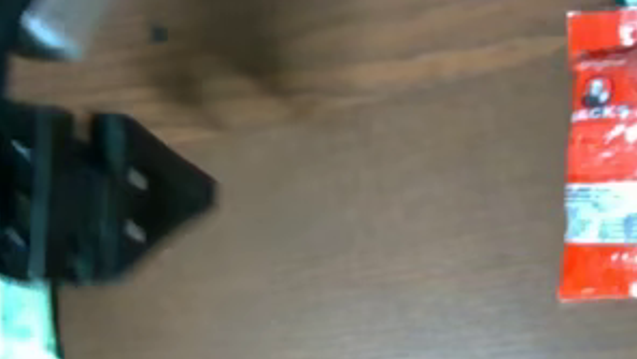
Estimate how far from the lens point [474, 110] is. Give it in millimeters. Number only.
396

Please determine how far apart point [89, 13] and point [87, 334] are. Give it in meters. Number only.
0.268

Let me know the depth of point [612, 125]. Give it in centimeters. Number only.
33.5

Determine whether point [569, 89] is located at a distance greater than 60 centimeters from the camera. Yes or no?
no

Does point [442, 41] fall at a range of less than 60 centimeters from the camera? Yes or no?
yes

